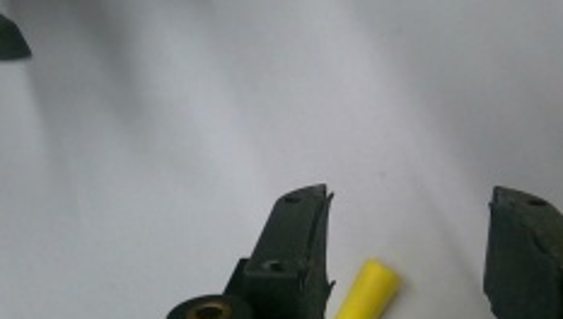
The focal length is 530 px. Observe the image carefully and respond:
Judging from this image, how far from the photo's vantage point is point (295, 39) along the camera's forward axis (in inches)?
8.20

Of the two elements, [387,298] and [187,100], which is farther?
[187,100]

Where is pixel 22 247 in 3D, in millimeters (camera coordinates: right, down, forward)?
(-90, 32, 198)

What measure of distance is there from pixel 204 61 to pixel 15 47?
0.236 ft

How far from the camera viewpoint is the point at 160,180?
0.20 meters

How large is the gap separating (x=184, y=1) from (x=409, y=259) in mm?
145

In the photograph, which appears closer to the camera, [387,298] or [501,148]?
[387,298]

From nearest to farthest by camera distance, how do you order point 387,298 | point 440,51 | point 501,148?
point 387,298, point 501,148, point 440,51

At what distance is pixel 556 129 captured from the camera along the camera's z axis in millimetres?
165

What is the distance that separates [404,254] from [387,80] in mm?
66

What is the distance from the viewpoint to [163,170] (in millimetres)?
197

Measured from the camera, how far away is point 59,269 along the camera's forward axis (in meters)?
0.19

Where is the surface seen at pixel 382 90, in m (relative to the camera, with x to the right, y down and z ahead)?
(0.037, -0.025, 0.189)

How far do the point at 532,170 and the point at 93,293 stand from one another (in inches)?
5.94

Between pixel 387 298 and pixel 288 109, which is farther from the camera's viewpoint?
pixel 288 109

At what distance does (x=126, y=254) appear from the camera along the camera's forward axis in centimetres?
18.6

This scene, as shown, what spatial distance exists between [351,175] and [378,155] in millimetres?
11

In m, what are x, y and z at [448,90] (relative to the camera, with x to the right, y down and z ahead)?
(0.059, -0.025, 0.182)

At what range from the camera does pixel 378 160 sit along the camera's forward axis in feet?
0.58

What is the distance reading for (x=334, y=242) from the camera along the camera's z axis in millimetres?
168

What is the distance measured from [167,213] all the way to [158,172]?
17 mm

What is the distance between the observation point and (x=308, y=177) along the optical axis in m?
0.18

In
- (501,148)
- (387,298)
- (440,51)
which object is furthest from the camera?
(440,51)
